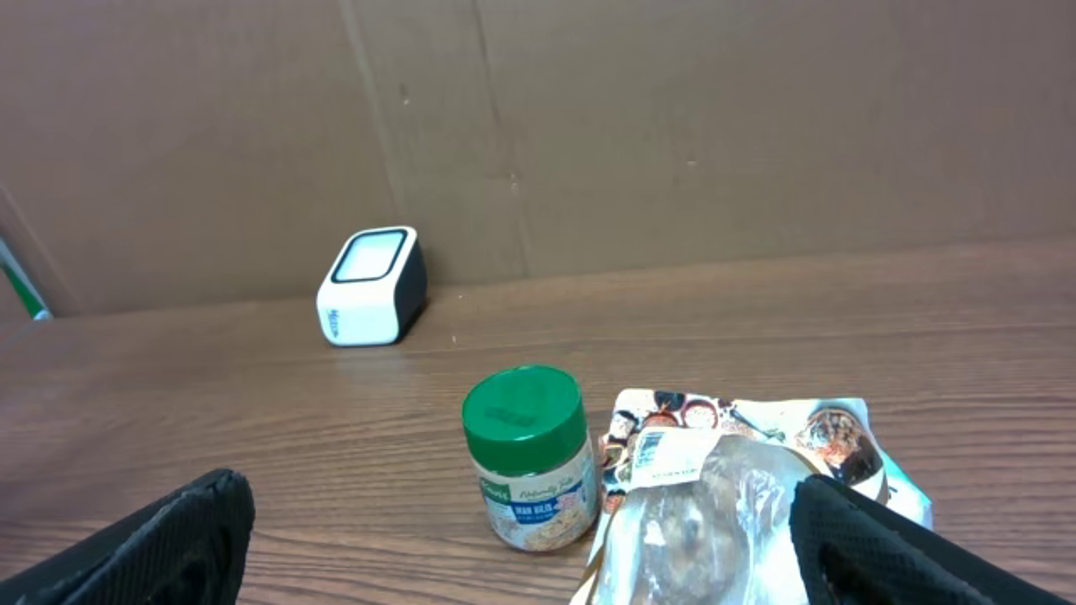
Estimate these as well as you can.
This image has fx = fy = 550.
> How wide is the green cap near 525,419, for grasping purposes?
6.1 cm
